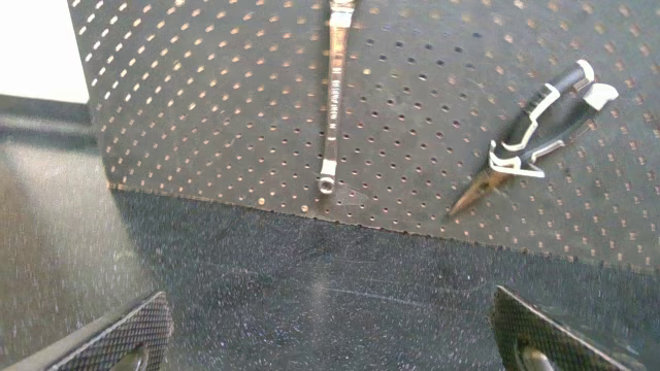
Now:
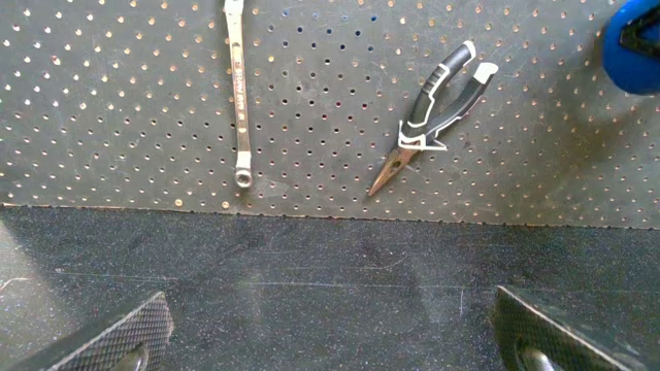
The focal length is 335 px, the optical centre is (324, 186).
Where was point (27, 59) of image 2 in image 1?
[154, 63]
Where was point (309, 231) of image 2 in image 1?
[384, 244]
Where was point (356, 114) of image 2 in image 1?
[446, 132]
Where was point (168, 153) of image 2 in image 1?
[258, 154]
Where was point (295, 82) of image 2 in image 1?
[387, 96]
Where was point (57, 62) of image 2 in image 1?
[177, 67]
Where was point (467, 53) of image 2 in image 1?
[581, 73]
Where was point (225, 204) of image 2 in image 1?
[304, 208]
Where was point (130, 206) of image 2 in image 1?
[218, 200]
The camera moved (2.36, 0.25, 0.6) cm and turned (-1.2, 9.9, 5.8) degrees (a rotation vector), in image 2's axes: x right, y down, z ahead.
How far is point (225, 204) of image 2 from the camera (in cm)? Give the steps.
In image 1: (304, 208)
Lens distortion: small
With the camera's turn undone = (304, 208) rotated by (1.2, -9.9, -5.8) degrees = (247, 206)
Shift in x = 247 - 225 = 22 px
Pixels from centre = 247 - 324 = -77 px
Depth = (focal length * move right - pixels from centre * move ahead) / shift = (335 * 2.36 - (-77) * 0.6) / 22 = (790.6 - (-46.2)) / 22 = 836.8 / 22 = 38.0 cm
